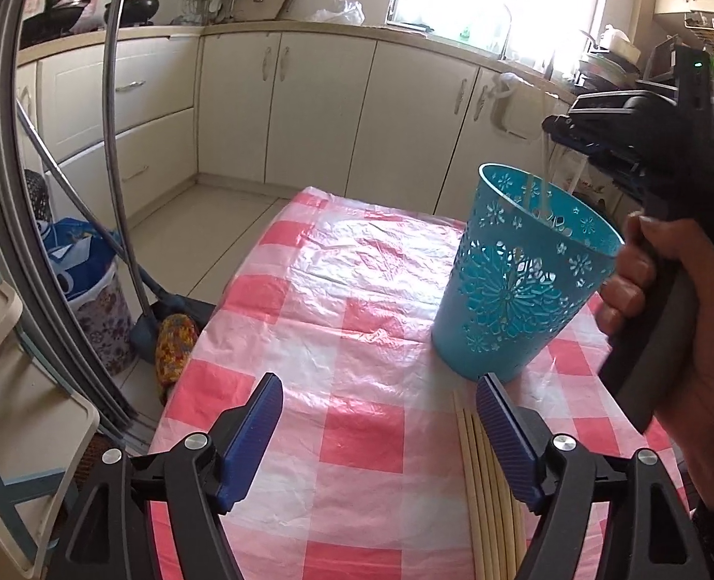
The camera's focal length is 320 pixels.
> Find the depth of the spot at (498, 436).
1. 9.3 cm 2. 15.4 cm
1
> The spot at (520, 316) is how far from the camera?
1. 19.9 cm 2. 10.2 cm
1
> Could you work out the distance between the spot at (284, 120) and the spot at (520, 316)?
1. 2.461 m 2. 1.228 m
2
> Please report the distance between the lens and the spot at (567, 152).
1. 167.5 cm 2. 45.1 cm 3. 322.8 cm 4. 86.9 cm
4
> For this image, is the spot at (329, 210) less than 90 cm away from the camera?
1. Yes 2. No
1
